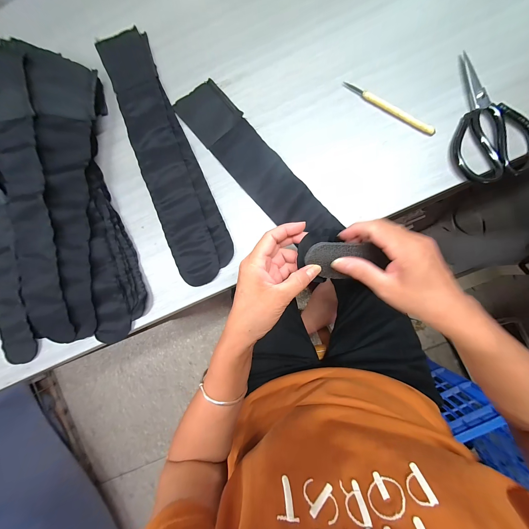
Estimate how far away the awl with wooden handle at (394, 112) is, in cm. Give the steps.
Edges: (342, 83), (434, 134)
Physical size ≈ 15.1 cm
Size in the image = √((434 - 342)² + (134 - 83)²) = 105 px
Focal length ≈ 220 px
Depth = focal length × physical size / size in the image = 220 × 15.1 / 105 = 31.6 cm
